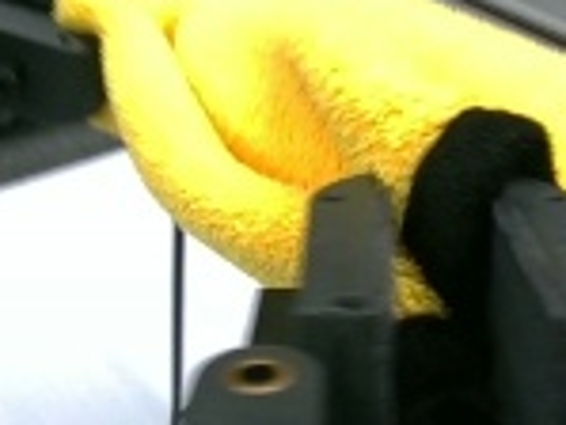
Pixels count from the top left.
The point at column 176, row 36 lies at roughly 16.7 centimetres from the camera.
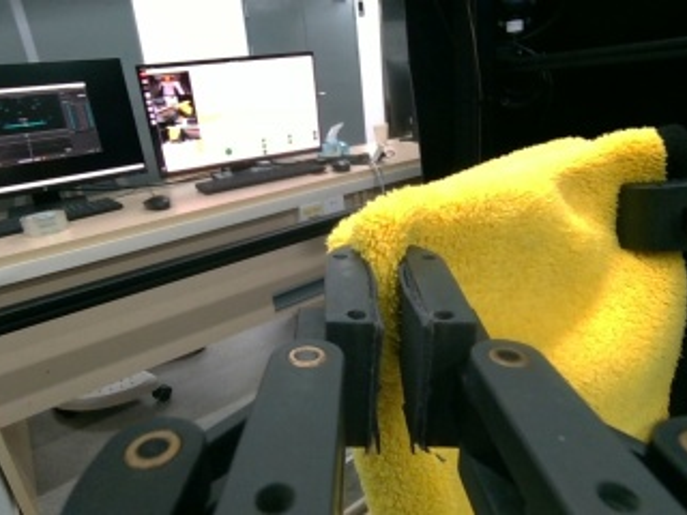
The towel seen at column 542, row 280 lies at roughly 15.0 centimetres from the camera.
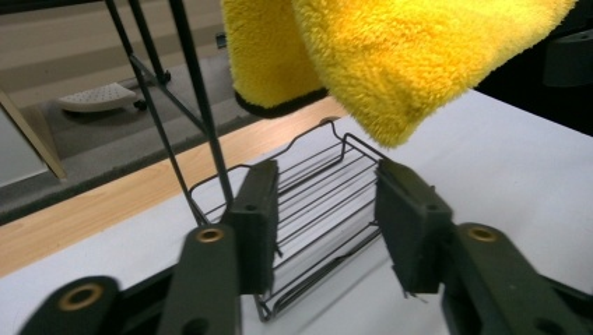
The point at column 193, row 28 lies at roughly 126.9 centimetres from the camera.
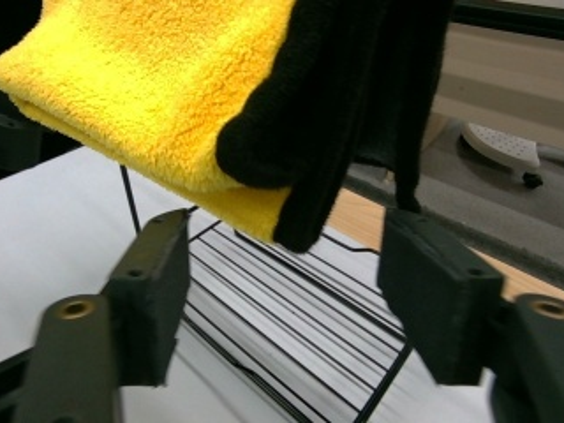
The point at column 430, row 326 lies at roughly 8.2 centimetres from the camera.
